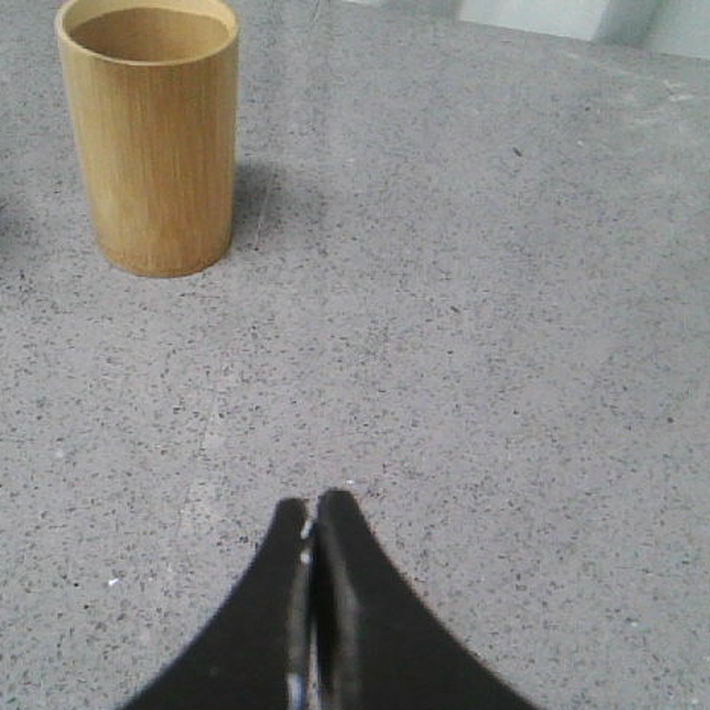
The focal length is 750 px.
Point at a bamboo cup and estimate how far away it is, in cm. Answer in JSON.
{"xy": [151, 64], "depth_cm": 32.5}
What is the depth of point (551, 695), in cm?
29.3
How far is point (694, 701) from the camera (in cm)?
29.7
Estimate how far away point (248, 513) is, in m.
0.33
